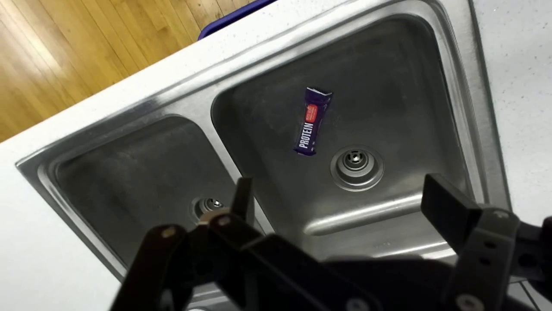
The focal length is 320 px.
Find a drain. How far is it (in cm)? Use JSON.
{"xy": [357, 161], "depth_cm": 65.9}
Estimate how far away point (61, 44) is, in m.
1.620
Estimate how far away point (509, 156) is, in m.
0.499
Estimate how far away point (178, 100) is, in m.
0.521
